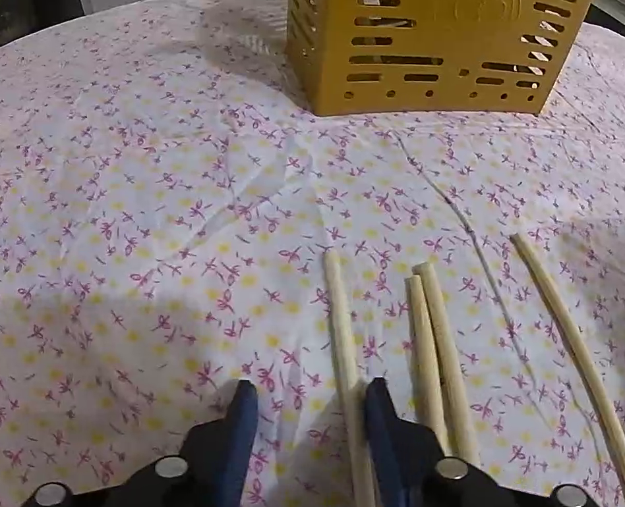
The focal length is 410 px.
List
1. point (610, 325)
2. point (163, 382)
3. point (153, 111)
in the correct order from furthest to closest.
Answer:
point (153, 111), point (610, 325), point (163, 382)

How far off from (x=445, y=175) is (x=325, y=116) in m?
0.07

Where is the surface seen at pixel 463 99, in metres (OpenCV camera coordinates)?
(0.085, -0.089, 0.208)

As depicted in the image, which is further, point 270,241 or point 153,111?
point 153,111

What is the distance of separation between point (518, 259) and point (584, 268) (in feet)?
0.13

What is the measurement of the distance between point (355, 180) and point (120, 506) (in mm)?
150

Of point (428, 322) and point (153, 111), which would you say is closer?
point (428, 322)

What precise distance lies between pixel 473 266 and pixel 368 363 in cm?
6.0

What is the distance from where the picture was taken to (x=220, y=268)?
0.477ft

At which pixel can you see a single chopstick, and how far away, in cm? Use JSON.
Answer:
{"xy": [595, 381], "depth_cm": 12.7}

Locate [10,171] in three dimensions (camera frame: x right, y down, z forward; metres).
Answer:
(-0.155, -0.047, 0.166)

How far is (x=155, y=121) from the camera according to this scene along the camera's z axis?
0.611 ft

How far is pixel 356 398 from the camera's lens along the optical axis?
123mm

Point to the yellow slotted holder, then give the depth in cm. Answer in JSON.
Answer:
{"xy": [442, 5], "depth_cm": 15.7}

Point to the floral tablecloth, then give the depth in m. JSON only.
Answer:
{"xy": [45, 267], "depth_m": 0.139}

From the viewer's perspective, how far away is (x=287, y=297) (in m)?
0.14

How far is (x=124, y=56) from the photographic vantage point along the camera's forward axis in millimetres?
223

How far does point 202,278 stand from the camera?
0.14m

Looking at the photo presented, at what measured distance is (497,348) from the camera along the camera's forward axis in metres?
0.14

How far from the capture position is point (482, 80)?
0.20m
